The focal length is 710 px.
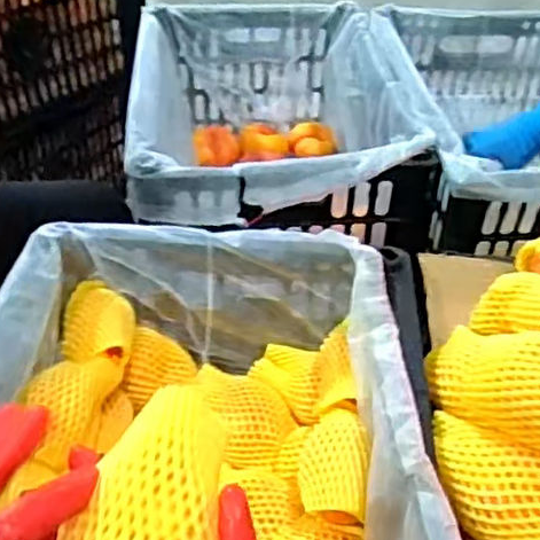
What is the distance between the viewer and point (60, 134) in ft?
4.399

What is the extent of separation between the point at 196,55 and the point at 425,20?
370mm

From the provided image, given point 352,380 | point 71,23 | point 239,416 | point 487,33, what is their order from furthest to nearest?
point 71,23
point 487,33
point 239,416
point 352,380

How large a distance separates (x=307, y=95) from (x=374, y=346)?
752mm

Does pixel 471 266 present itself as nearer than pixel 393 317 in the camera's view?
No

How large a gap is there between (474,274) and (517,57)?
616mm

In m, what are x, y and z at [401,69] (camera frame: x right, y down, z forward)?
(0.176, -0.268, 0.949)

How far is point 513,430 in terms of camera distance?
48.4 centimetres

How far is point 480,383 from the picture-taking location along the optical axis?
1.641ft

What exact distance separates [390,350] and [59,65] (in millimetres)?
972

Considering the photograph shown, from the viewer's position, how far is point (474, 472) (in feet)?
1.599

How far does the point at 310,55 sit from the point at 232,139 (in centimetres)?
19.2

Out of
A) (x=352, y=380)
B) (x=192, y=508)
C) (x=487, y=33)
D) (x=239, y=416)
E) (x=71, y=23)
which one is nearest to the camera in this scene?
(x=192, y=508)

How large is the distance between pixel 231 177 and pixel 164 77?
360mm

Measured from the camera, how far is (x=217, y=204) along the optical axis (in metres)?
0.776

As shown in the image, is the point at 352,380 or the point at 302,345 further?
the point at 302,345

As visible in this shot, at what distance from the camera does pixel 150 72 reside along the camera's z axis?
963mm

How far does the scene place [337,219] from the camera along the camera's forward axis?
2.683 feet

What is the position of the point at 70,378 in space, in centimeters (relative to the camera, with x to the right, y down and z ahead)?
(-16.3, 8.9, 57.5)

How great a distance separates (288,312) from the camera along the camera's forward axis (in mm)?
693

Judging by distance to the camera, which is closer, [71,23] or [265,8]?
[265,8]

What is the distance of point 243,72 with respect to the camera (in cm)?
118.7

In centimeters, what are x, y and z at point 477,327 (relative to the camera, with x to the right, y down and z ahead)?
(17.8, 4.9, 61.5)
